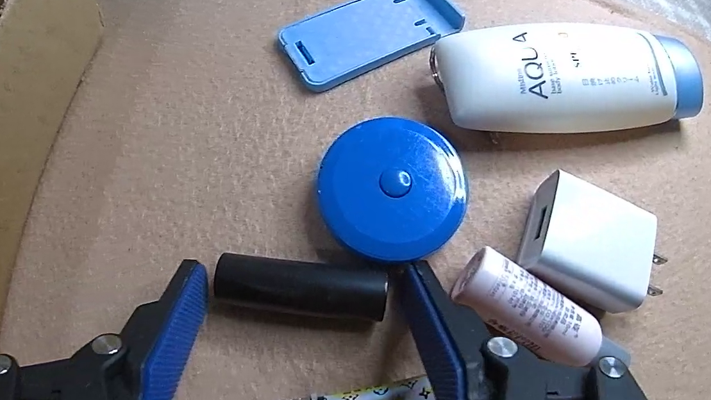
What gripper opening do I need for the black cylinder at [300, 286]? Report lengths in mm.
Close to 16 millimeters.
How far does the camera sit from the brown mat at [185, 79]? Report lengths in mm.
163 millimeters.
how far away is the pink tube at [525, 313] from the black cylinder at [300, 286]
Report lengths in mm.
Estimated: 67 millimeters.
Estimate depth: the white AQUA bottle at [564, 79]. Report lengths in mm.
Estimated at 118 millimeters.
Depth check: which is nearer the camera, the blue round case at [390, 197] or the blue phone stand at [369, 41]?
The blue round case is closer.
